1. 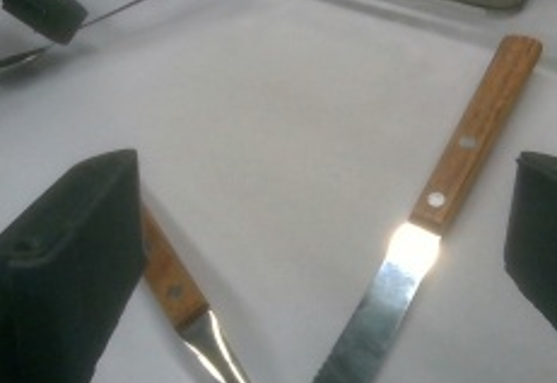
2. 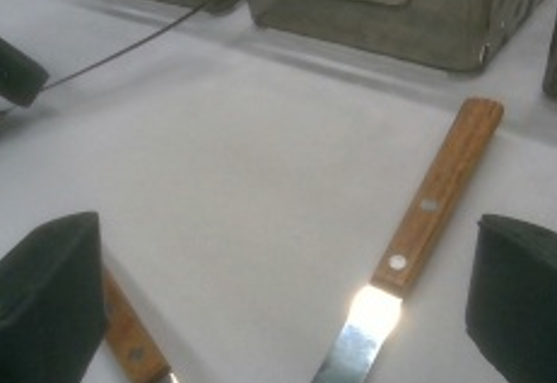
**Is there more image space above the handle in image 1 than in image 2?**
No

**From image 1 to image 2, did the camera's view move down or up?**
Up

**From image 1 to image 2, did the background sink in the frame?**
Yes

